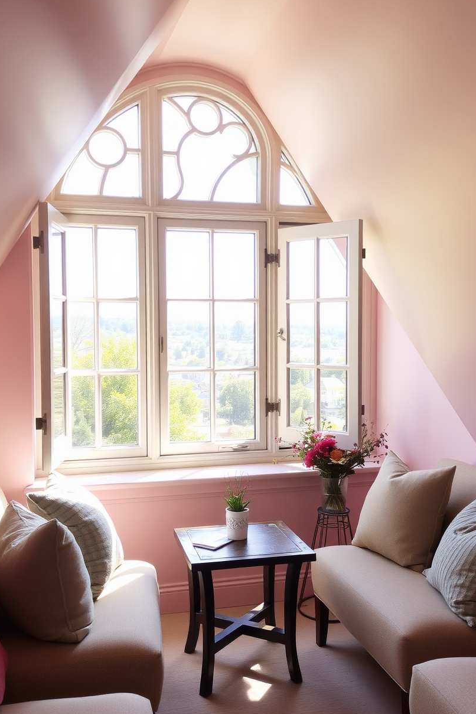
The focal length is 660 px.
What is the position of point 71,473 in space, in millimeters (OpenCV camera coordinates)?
(-944, 659, 3735)

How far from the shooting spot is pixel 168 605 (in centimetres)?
365

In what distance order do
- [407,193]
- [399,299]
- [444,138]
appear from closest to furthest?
[444,138], [407,193], [399,299]

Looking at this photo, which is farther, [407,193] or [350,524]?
[350,524]

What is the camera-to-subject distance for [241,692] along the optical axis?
9.27 feet

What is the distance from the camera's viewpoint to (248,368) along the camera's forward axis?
409 cm

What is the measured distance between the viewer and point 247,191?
415cm

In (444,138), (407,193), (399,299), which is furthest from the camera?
(399,299)

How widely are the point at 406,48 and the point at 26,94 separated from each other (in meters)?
1.35

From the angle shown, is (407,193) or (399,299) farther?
(399,299)

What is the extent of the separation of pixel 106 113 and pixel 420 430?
2501 millimetres

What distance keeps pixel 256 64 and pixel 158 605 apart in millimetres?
2910

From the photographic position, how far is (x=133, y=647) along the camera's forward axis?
224cm

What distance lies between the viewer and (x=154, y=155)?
12.9ft

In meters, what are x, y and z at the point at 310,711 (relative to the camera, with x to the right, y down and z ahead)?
(0.30, 1.45, 2.66)

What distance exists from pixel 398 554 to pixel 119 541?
1305 millimetres

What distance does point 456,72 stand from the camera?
7.14 feet

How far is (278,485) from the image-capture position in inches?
151

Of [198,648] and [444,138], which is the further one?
[198,648]

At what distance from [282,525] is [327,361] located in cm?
104

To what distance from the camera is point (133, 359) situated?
3.93 m

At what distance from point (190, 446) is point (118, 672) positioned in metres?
1.85

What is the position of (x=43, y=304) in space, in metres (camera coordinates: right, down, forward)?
(-0.87, -0.23, 2.97)
